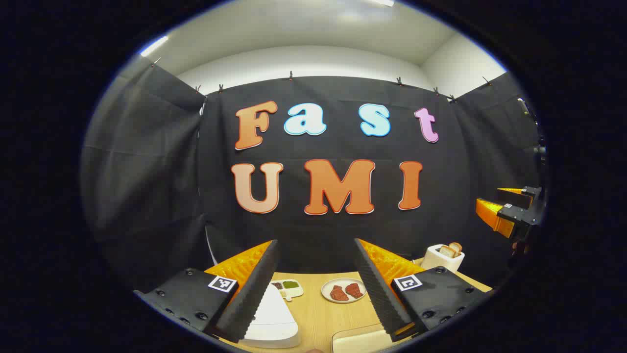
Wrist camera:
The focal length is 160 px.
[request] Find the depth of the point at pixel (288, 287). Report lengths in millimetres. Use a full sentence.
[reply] The distance between the lens and the point at pixel (288, 287) is 553 mm.
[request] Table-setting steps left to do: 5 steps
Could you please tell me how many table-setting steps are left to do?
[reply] 5 steps
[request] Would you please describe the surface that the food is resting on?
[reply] The food is on dishes set on a light wooden table.
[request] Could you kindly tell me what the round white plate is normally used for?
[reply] Serving food
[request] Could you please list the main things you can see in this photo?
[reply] Gripper fingers, large letters, black curtain, table, plate of food, white toaster-like object
